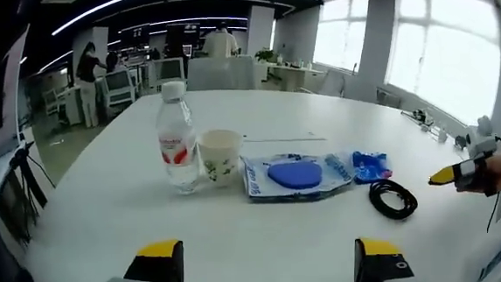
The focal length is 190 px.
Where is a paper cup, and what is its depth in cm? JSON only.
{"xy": [219, 145], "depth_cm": 28.7}
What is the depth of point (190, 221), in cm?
24.2
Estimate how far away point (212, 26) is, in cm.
474.3
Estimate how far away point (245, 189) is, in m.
0.315
